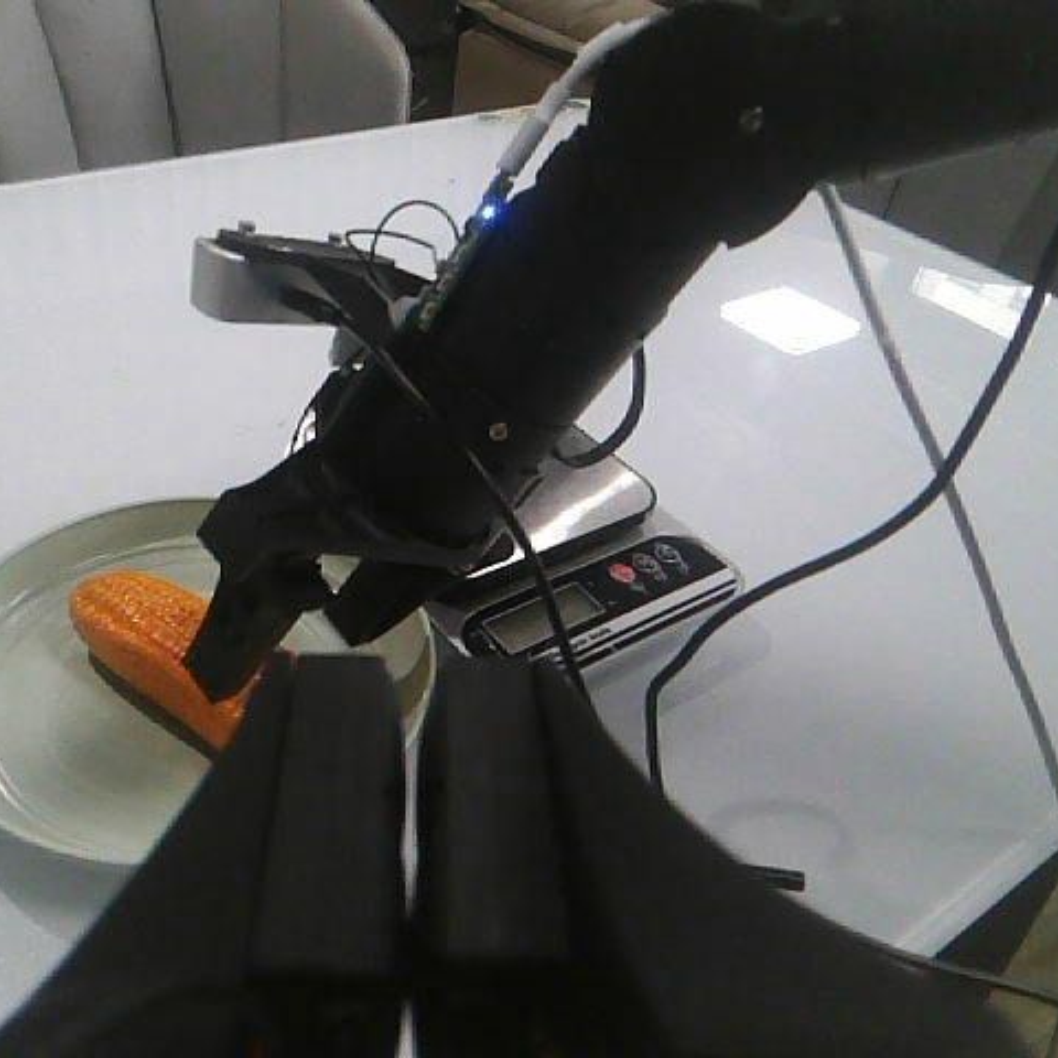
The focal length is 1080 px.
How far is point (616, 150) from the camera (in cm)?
27.6
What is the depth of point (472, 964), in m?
0.076
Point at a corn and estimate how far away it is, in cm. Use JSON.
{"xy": [135, 618], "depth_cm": 42.5}
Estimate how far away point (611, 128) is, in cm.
27.6
